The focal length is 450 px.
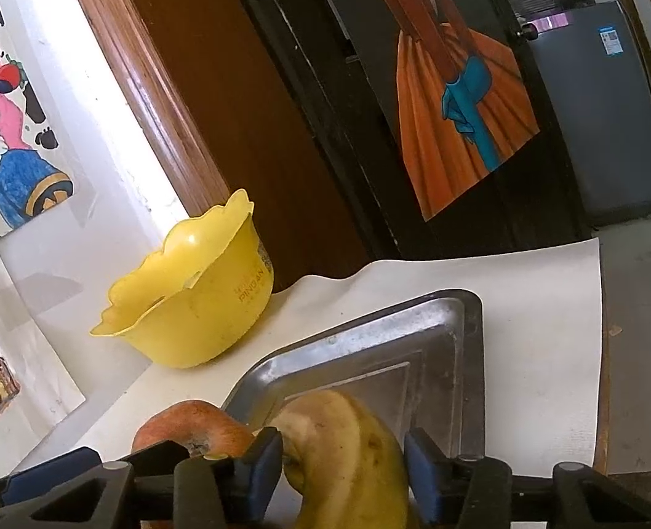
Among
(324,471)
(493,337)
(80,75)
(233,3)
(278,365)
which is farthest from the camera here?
(233,3)

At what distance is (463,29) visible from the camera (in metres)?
0.928

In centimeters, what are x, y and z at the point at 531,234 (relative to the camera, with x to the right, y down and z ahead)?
(51.4, -8.8, 107.6)

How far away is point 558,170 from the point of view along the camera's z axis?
119.3 cm

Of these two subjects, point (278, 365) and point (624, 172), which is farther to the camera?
point (624, 172)

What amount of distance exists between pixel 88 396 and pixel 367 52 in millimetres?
681

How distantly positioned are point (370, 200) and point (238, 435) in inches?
23.78

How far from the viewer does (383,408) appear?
0.258 metres

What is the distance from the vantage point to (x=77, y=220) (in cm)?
50.9

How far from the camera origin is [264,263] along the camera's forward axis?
0.466 meters

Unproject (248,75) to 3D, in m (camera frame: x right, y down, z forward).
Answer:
(-0.107, -0.266, 0.599)

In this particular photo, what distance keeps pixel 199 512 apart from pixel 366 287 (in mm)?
370

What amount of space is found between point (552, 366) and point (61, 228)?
0.525 m

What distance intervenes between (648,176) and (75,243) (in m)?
1.780

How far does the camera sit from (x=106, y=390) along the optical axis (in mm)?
487

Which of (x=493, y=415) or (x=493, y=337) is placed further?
(x=493, y=337)

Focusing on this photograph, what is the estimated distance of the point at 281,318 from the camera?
0.467 metres

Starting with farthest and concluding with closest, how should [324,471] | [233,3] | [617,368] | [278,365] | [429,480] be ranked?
1. [617,368]
2. [233,3]
3. [278,365]
4. [324,471]
5. [429,480]

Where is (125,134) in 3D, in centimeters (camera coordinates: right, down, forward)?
(-26.2, -17.8, 55.2)

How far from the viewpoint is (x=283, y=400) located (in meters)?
0.321

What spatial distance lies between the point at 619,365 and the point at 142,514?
46.82 inches

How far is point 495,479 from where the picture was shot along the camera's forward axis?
0.078m

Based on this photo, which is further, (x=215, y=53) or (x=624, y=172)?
(x=624, y=172)
